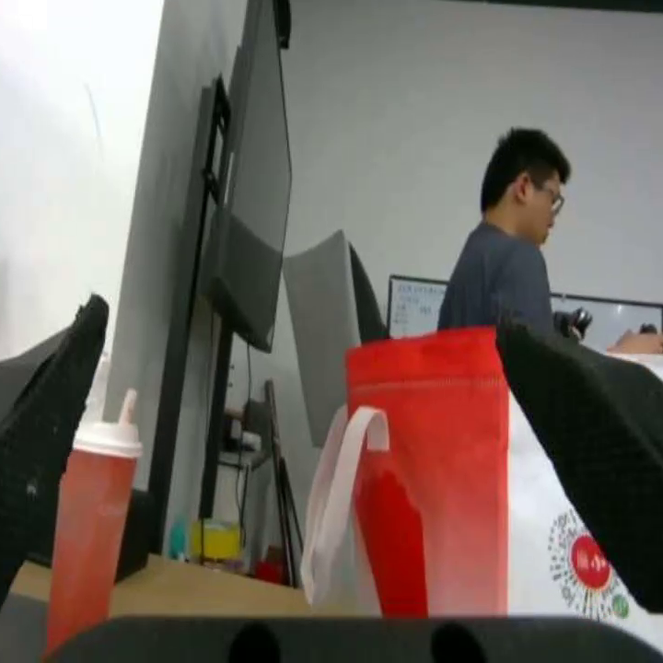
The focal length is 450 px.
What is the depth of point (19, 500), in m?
0.085
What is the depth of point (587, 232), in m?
2.608
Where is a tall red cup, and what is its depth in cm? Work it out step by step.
Position in the image: (98, 480)
Opposite edges: (57, 516), (123, 529)
Span in the image = sqrt((123 - 57)^2 + (529 - 516)^2) = 67 px
Real span: about 6.8 cm
Depth = focal length * real span / span in the image = 450 * 6.8 / 67 = 45.7 cm
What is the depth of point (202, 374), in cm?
132.0
